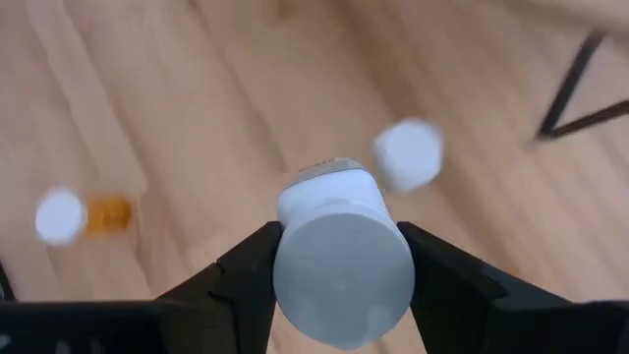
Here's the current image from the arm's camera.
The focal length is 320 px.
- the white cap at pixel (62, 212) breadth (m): 0.05
